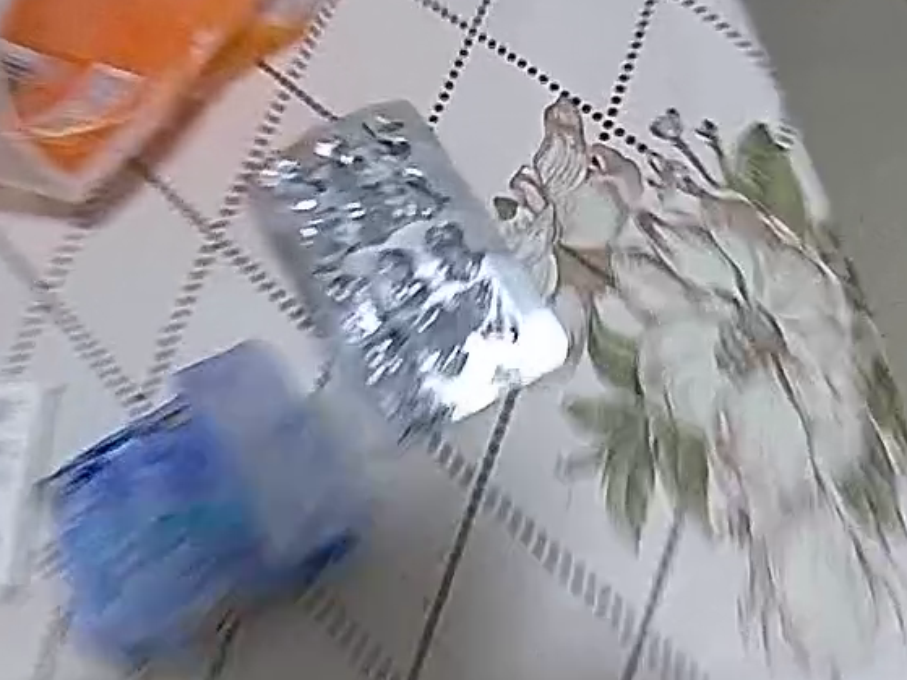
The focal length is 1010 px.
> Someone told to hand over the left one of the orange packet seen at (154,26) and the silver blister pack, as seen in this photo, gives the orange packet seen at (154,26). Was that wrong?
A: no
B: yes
A
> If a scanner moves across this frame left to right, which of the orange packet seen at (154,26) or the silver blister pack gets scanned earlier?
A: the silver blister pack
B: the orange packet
B
